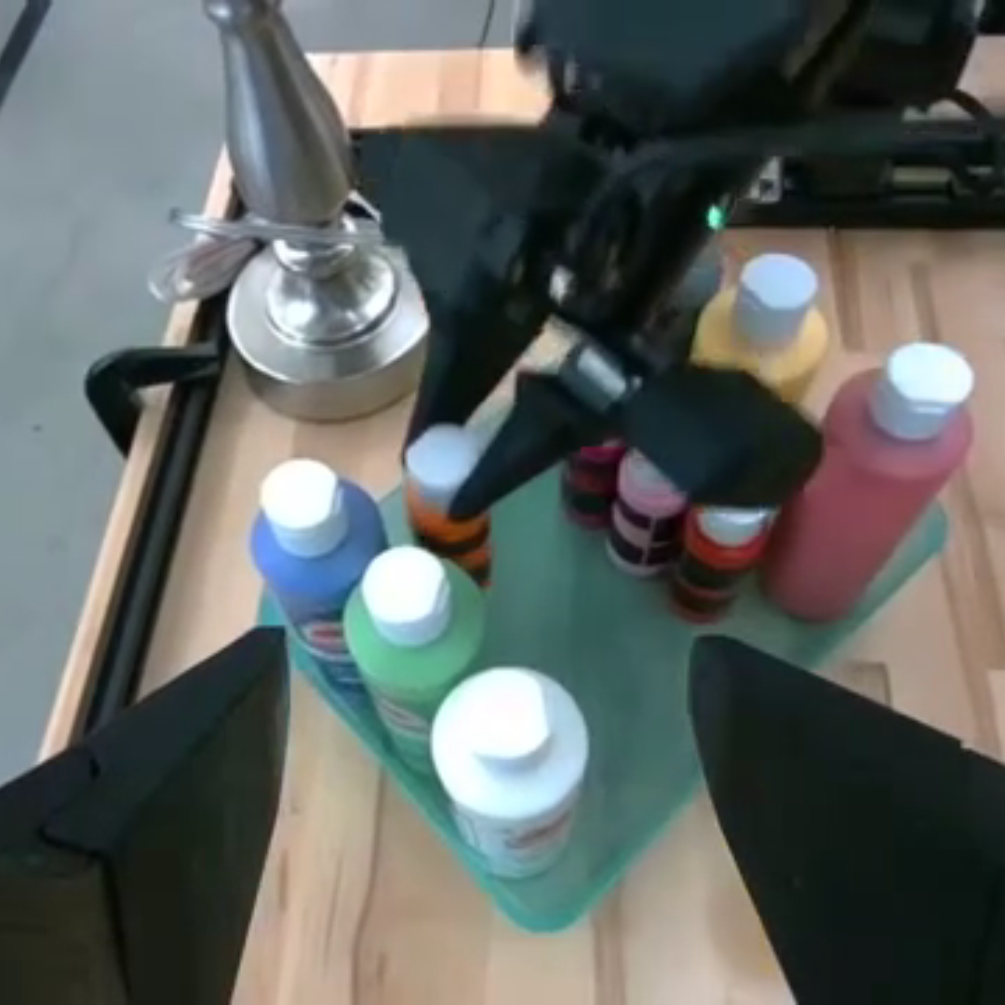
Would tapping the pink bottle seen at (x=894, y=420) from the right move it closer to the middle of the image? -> Yes
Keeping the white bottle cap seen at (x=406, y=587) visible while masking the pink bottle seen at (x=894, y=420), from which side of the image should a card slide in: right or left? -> Right
